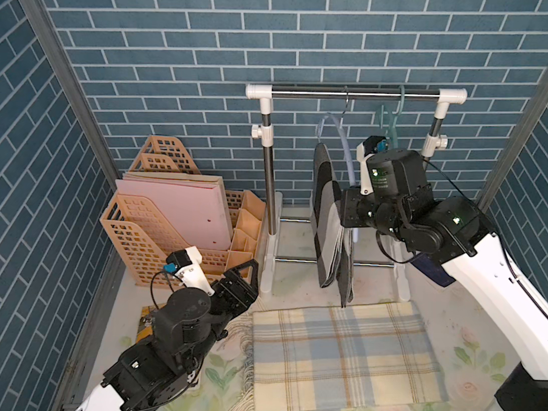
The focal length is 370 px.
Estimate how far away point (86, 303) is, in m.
1.03
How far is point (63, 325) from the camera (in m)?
0.92
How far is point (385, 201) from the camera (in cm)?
50.4
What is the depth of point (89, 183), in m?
1.04
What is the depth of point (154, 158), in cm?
98.5
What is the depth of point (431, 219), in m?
0.45
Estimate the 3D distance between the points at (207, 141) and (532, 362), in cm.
93.6
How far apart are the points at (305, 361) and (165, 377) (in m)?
0.46
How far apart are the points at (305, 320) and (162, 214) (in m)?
0.45
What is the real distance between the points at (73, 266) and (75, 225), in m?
0.11
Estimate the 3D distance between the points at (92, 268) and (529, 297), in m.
1.06
